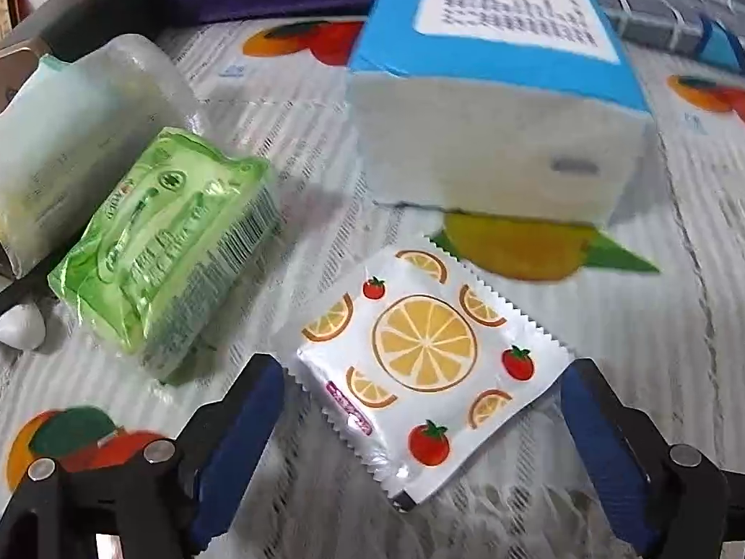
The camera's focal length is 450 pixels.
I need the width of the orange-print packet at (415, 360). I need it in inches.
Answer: about 2.3 in
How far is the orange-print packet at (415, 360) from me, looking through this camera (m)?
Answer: about 0.116 m
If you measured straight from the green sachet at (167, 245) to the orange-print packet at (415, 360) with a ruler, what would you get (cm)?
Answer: about 7.7 cm
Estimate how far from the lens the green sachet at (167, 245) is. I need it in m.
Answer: about 0.111 m
